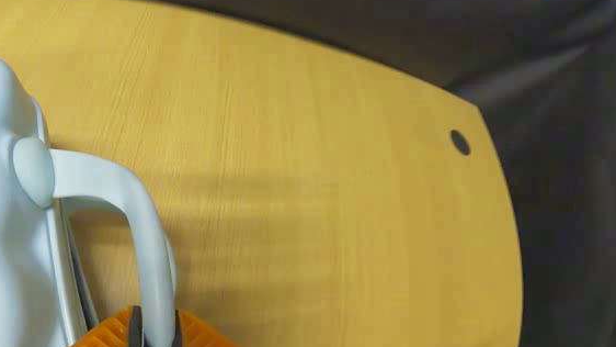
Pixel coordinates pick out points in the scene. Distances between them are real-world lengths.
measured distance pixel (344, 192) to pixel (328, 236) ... 7 cm.
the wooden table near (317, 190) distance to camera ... 41 cm.
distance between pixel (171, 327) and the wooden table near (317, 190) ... 31 cm.
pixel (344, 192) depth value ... 43 cm.
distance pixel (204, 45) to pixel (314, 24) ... 19 cm.
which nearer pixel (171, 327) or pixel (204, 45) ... Pixel (171, 327).
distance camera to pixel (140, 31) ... 41 cm.
